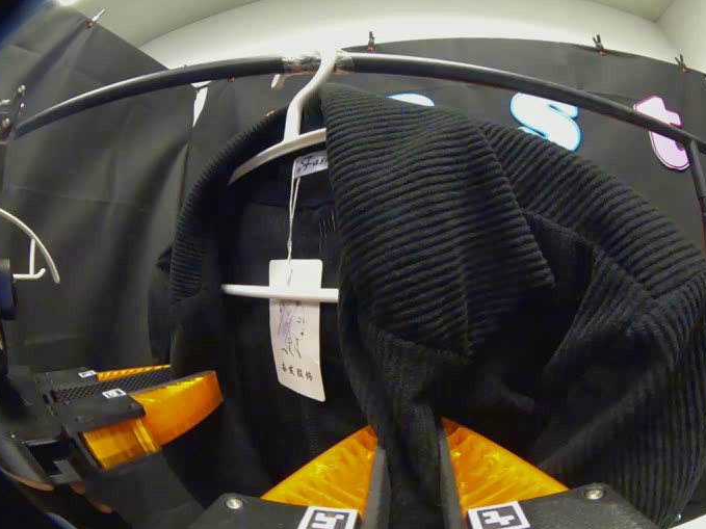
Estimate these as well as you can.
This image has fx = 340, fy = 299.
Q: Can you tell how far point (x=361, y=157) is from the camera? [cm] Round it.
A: Roughly 12 cm from the viewpoint.
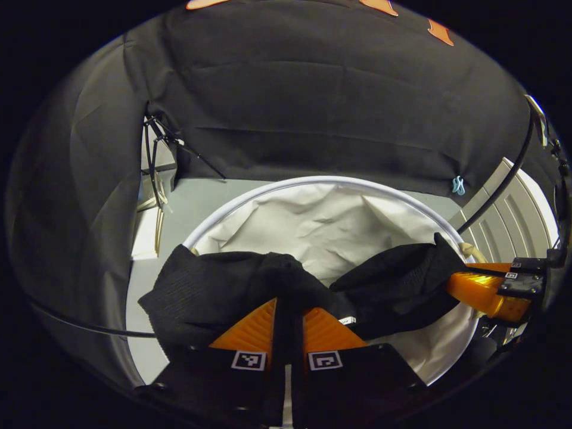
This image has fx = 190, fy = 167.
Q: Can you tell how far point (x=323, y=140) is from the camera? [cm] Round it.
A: Roughly 71 cm from the viewpoint.
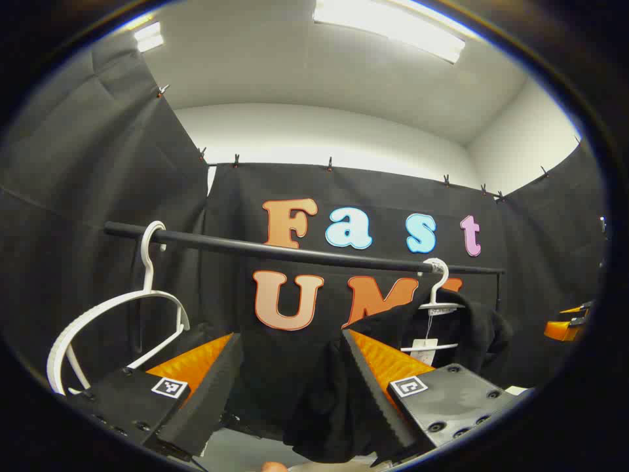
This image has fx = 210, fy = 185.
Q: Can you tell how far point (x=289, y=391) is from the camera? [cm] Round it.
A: Roughly 73 cm from the viewpoint.
